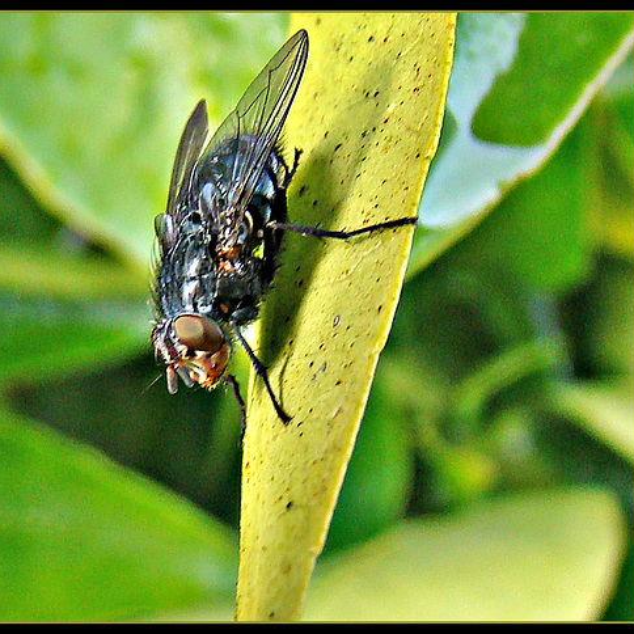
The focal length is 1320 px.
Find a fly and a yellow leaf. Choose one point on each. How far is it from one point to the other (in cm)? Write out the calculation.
Fly: at (229, 229), depth ≈ 4.9 cm
Yellow leaf: at (335, 280), depth ≈ 3.8 cm
Difference across the image ≈ 0.4 cm
Depth difference = 4.9 - 3.8 = 1.1 cm
Straight-line distance = √(difference across the image² + depth difference²) = √(0.4² + 1.1²) = 1.2 cm
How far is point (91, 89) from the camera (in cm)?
5.7
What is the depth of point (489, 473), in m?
0.066
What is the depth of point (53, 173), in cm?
5.8
